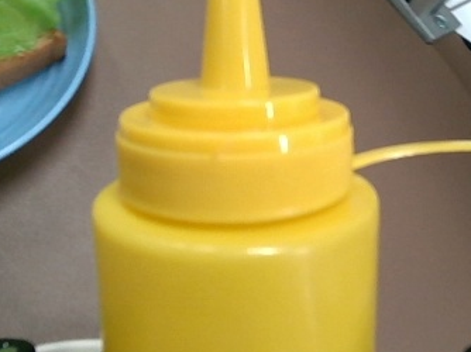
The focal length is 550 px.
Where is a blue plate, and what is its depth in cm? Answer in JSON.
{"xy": [6, 120], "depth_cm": 27.4}
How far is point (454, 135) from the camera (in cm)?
39.6
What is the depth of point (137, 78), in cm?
32.0
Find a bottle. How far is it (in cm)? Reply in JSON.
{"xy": [234, 223], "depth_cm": 8.1}
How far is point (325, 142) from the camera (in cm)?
8.6
